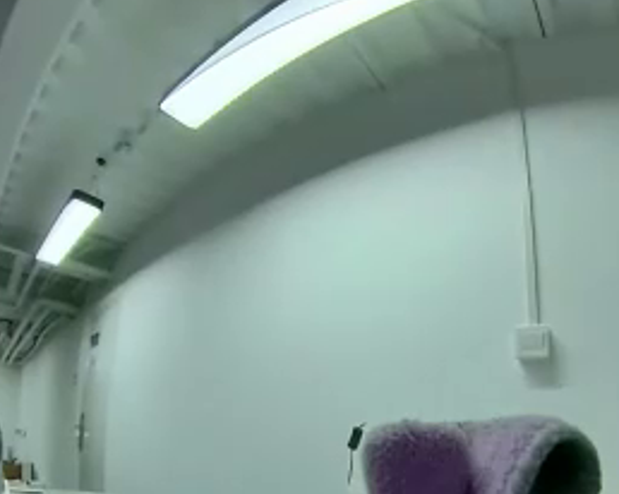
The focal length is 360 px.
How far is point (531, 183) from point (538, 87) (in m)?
0.434

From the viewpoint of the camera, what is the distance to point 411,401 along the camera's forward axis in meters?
0.962

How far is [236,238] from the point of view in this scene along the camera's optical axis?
2.013m

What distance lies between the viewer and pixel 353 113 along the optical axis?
1786mm

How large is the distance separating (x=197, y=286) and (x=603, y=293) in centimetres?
193.7

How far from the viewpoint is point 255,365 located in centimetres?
152.0

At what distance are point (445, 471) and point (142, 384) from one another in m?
2.601

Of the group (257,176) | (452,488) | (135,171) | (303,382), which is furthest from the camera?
(135,171)

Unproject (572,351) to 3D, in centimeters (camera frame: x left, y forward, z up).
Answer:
(-63.5, 70.9, -21.9)

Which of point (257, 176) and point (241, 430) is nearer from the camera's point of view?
point (241, 430)

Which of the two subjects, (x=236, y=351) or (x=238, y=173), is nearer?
(x=236, y=351)

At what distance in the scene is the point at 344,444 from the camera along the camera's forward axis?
1.062 meters

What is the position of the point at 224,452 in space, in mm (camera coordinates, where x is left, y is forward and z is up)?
(427, 1481, -850)

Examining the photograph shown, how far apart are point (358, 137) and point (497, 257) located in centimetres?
91.2

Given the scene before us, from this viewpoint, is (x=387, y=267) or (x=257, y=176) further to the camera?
(x=257, y=176)

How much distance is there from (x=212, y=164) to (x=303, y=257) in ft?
4.076

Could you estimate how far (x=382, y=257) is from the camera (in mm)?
1271

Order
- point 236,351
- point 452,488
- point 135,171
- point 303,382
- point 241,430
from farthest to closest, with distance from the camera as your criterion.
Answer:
point 135,171 → point 236,351 → point 241,430 → point 303,382 → point 452,488

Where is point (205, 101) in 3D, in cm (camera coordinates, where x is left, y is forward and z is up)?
(40.8, 152.4, 55.9)

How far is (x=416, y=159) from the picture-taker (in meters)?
1.376

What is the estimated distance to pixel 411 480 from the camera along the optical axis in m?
0.067

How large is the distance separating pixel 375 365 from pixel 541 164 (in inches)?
32.62

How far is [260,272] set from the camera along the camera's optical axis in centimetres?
174.1
